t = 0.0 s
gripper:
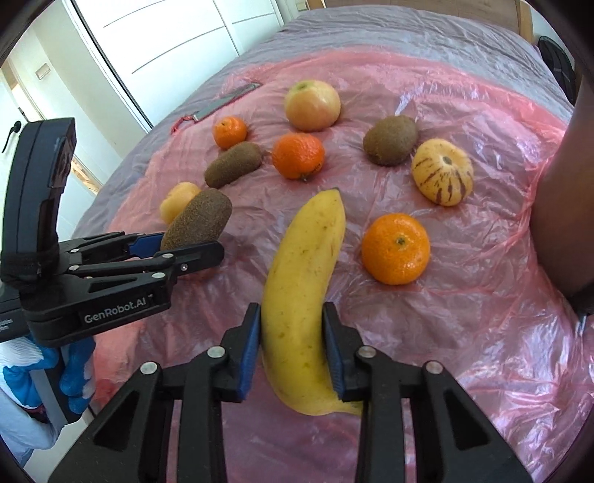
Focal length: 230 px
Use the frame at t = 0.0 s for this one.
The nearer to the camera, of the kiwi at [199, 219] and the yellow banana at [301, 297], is the yellow banana.
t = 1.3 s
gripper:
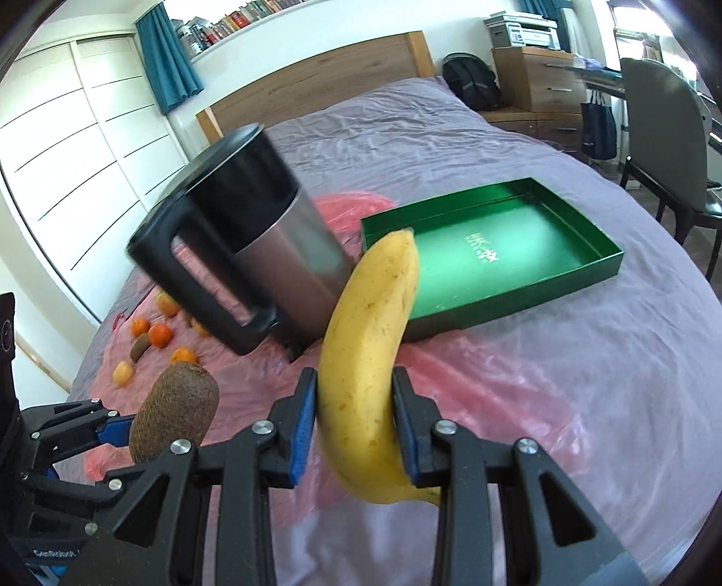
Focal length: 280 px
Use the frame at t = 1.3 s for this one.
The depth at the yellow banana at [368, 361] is 9.5 cm.
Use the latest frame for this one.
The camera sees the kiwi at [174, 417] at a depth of 9.1 cm.
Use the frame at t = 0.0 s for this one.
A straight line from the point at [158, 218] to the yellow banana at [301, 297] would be 22.2 cm long.
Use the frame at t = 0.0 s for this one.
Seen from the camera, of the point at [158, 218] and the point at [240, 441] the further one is the point at [158, 218].
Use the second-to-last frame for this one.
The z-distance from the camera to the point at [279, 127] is 26.0 cm.
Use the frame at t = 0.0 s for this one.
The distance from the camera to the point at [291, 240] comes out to 11.1 cm.
